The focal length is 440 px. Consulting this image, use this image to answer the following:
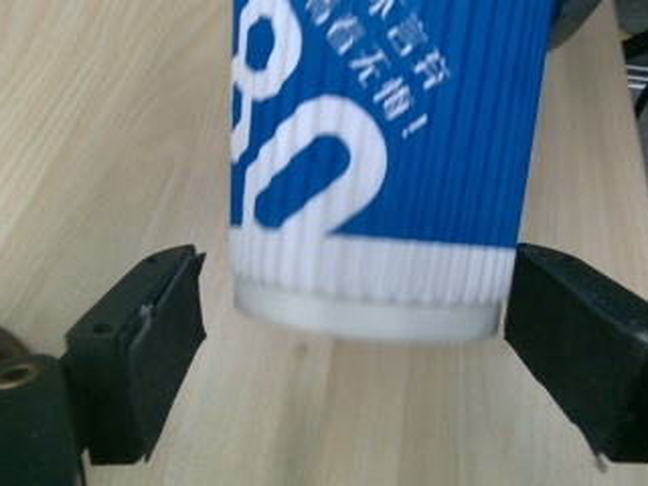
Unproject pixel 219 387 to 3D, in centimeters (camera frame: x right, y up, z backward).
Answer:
(-4.0, -5.6, -16.8)

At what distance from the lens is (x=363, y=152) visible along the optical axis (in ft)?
0.23

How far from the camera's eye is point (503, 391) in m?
0.17

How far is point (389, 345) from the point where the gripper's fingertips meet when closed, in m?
0.07

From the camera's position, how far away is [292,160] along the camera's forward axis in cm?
6.9

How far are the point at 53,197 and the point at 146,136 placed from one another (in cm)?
5.3

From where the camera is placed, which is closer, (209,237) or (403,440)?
(403,440)

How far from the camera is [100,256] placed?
19.1 centimetres

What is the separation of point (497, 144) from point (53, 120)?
0.770 ft

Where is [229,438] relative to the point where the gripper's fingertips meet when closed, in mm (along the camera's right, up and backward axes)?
(-41, -64, -46)

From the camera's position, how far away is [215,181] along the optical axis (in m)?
0.21

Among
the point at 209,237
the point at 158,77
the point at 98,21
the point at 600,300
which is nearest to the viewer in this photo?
the point at 600,300

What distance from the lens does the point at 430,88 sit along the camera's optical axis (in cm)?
6.5

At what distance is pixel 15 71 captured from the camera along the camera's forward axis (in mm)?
240

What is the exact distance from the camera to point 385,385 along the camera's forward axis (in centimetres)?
16.9

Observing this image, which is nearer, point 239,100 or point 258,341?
point 239,100

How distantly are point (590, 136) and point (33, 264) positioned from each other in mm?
277

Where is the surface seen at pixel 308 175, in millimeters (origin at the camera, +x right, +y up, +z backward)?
(-3, 11, -73)

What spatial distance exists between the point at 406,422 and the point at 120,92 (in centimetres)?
21.8

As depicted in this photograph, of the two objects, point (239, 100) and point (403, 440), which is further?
point (403, 440)

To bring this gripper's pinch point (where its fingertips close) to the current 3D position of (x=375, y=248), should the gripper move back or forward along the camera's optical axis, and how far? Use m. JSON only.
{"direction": "back", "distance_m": 0.039}

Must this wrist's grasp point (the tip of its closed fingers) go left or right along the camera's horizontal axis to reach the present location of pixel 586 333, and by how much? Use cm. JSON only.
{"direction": "right", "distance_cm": 3.3}

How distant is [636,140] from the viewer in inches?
9.11

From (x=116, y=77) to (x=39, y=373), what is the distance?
0.22 meters

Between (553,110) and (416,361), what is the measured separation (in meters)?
0.16

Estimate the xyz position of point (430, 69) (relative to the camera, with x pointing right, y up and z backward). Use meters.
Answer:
(0.016, 0.025, -0.065)

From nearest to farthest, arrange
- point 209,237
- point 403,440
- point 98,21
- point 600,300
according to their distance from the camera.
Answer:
point 600,300 < point 403,440 < point 209,237 < point 98,21
